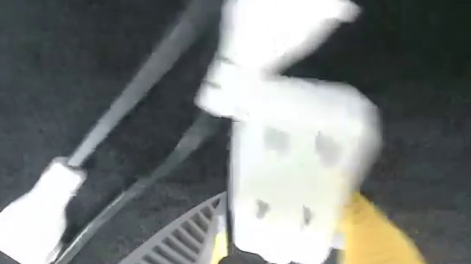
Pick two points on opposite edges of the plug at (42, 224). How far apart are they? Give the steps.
Actual size ≈ 2.3 cm
Opposite edges: (18, 198), (60, 243)
Size in pixels = √((60 - 18)² + (243 - 198)²) = 62 px
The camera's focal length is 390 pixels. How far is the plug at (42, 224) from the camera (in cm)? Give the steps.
Depth = focal length × actual size / size in pixels = 390 × 2.3 / 62 = 14.5 cm
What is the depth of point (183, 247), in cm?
10.4
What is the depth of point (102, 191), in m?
0.14
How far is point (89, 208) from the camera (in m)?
0.15
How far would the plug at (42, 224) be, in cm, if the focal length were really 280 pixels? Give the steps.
Depth = focal length × actual size / size in pixels = 280 × 2.3 / 62 = 10.4 cm
